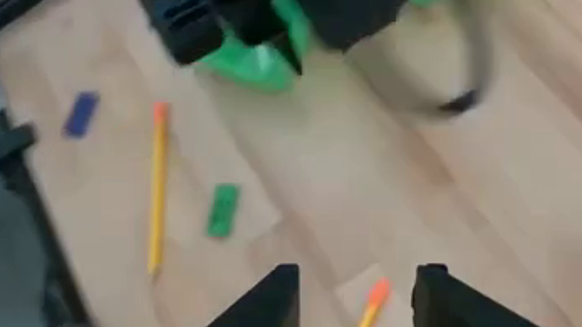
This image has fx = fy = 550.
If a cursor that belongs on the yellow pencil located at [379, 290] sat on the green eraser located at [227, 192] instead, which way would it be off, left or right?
left
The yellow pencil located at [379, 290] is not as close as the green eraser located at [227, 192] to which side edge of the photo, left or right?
left
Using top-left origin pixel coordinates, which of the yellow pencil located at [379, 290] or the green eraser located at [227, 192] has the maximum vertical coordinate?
the yellow pencil
